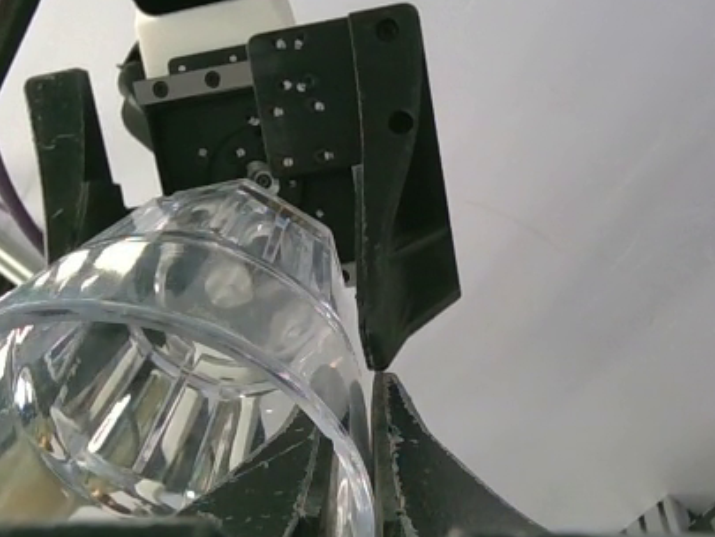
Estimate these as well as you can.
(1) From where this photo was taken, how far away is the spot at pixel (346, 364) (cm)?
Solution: About 13.7 cm.
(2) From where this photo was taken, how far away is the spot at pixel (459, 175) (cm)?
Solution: About 74.3 cm.
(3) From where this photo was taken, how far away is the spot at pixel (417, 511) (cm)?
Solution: About 7.6 cm.
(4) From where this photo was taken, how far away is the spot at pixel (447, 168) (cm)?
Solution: About 74.5 cm.
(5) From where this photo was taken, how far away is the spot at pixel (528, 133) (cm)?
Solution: About 71.4 cm.
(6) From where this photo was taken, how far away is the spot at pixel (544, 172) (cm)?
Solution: About 72.1 cm.
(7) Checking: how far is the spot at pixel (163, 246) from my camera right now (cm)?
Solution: About 14.3 cm.
